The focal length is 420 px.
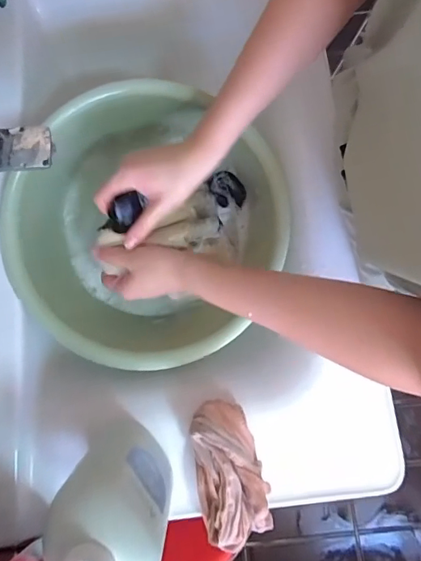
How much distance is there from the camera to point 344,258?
467mm

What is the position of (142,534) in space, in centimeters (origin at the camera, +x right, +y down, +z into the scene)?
(-4.9, 16.9, 35.1)

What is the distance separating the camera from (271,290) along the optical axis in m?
0.39

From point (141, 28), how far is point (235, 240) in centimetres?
32.4

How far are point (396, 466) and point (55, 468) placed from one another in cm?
34.2

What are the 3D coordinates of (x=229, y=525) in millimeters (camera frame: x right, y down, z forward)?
(16, 202, 435)

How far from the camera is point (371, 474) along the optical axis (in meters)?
0.49

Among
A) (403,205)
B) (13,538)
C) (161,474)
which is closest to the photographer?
(403,205)

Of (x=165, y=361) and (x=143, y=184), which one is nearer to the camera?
(x=143, y=184)

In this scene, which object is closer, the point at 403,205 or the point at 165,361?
the point at 403,205

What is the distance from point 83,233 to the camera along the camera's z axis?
0.58 m

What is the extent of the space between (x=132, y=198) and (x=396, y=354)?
0.26m

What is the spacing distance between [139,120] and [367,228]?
311 mm

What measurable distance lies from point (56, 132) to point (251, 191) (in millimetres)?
245

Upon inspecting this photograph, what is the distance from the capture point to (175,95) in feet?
1.46

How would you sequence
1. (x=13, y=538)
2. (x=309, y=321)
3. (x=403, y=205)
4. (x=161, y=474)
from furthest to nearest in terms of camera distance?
(x=13, y=538) > (x=161, y=474) > (x=309, y=321) > (x=403, y=205)

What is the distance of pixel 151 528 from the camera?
36.2cm

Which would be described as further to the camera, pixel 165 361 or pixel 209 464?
pixel 165 361

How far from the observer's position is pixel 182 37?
543 millimetres

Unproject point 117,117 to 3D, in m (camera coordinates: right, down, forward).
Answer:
(-0.111, -0.197, 0.472)

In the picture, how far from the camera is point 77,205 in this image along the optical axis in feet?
1.88

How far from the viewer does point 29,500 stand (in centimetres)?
48.0

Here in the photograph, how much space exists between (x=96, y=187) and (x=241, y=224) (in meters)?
0.21
